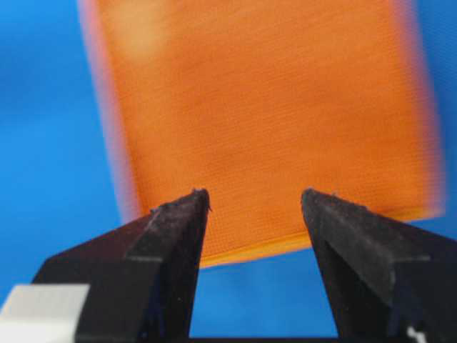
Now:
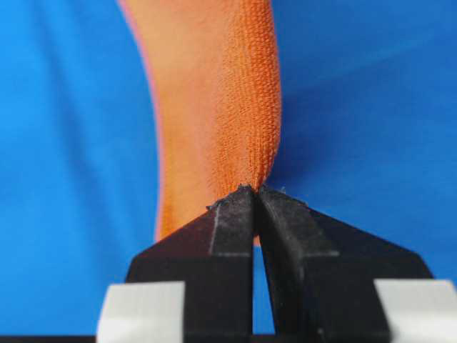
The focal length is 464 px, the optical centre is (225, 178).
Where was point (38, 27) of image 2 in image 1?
out of view
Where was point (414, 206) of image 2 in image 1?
out of view
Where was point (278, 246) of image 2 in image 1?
on the gripper
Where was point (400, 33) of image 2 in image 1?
out of view
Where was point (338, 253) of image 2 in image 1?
on the gripper
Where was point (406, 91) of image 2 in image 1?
out of view
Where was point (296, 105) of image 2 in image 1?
out of view
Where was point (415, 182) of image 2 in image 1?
out of view
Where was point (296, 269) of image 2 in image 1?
on the gripper
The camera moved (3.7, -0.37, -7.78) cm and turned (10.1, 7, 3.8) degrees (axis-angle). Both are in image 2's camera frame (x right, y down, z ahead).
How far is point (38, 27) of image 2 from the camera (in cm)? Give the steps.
Same point in image 1: out of view, so can't triangulate
Depth by eye ~ 34.1 cm
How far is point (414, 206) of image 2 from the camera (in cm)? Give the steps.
Same point in image 1: out of view, so can't triangulate
Depth by eye ~ 27.8 cm
